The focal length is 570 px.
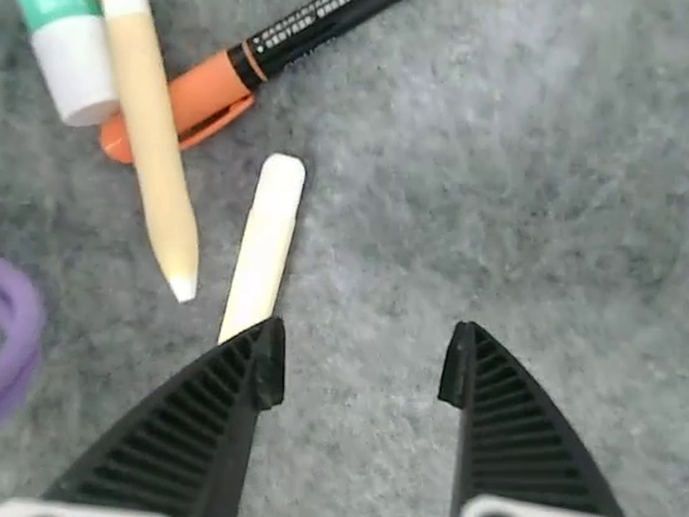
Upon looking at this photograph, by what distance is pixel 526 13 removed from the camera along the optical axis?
14.4 centimetres

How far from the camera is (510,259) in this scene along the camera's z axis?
5.92 inches

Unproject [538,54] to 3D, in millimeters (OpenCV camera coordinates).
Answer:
(49, -52, 145)

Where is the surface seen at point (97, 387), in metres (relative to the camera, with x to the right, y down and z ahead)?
(-0.073, 0.038, 0.168)

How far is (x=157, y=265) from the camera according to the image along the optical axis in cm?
16.2

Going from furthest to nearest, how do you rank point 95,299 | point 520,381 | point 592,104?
point 95,299
point 592,104
point 520,381

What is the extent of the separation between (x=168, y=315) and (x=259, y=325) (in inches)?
1.92

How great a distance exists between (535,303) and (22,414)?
0.501 ft

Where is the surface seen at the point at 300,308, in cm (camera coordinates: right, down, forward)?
(-1.2, 1.4, 15.8)

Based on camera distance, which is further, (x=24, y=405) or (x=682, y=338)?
(x=24, y=405)

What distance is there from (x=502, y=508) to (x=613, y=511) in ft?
0.05

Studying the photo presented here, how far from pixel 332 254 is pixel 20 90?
101 millimetres

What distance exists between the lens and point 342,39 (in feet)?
0.49

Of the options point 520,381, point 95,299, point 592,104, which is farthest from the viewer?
point 95,299

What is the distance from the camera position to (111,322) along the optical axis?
0.542 ft

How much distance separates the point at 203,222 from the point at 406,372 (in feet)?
0.23

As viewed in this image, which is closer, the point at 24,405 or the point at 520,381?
the point at 520,381

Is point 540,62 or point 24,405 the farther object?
point 24,405

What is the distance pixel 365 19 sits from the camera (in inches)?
5.77

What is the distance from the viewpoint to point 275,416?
0.534 feet

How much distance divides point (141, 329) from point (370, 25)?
0.11 metres

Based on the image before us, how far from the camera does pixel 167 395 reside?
101 millimetres

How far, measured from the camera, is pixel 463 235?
0.15 meters
